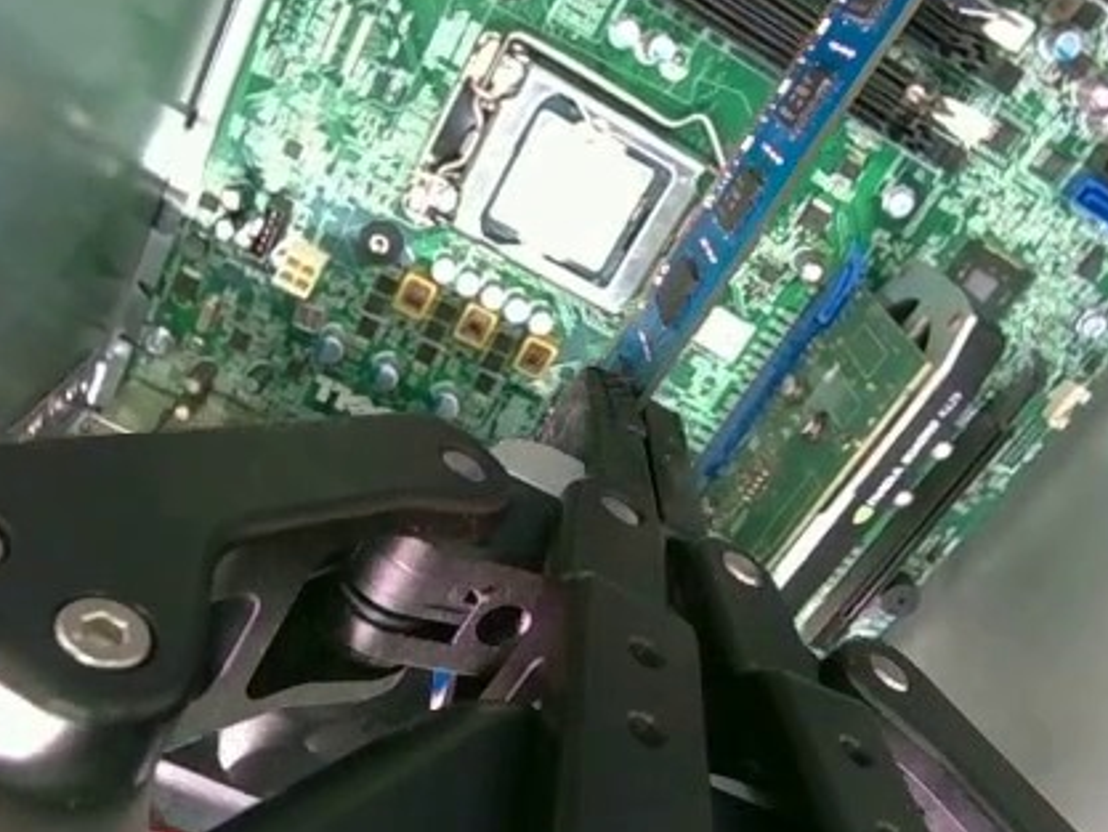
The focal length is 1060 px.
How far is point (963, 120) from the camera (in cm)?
24.8
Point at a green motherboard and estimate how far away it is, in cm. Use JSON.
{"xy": [492, 94], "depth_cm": 26.2}
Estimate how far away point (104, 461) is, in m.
0.089
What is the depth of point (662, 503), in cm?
14.3
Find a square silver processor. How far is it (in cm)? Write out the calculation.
Pixel: (575, 187)
Opposite edges: (509, 259), (608, 89)
Span in the image = sqrt((608 - 509)**2 + (259 - 89)**2) = 197 px
Real span ~ 4.9 cm
Depth = focal length * real span / span in the image = 1060 * 4.9 / 197 = 26.4 cm
